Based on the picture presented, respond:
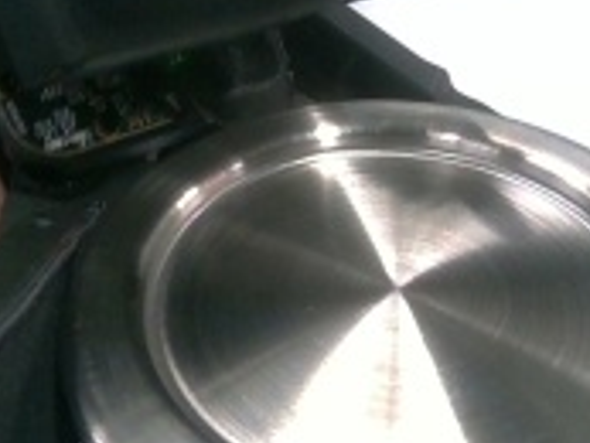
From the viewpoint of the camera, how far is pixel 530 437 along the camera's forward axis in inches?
2.58

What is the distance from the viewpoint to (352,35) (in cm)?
13.7

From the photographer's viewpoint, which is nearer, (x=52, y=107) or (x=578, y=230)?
(x=578, y=230)

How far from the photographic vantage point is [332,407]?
68mm

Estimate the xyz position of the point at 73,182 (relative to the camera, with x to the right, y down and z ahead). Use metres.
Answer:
(-0.035, -0.006, 0.118)

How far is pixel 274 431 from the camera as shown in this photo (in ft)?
0.219

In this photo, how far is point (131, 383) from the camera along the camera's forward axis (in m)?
0.070

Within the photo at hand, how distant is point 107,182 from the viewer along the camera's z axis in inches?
4.75

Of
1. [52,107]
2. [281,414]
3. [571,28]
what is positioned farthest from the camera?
[571,28]

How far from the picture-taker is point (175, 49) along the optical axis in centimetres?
9.5

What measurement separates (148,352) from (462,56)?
41.9cm

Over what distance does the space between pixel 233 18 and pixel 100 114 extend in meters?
0.030

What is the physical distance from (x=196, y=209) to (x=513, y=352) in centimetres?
3.7

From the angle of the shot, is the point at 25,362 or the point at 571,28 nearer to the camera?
the point at 25,362

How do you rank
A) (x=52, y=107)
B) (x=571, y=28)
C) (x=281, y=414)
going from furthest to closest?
(x=571, y=28)
(x=52, y=107)
(x=281, y=414)

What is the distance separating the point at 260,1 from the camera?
0.097 m

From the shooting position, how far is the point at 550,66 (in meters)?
0.443

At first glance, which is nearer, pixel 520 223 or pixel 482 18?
pixel 520 223

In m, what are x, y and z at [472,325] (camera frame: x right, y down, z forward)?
(0.018, 0.010, 0.074)

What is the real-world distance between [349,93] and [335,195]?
60 mm

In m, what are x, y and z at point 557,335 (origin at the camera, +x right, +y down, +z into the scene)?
(0.026, 0.011, 0.073)

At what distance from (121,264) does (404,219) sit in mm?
31
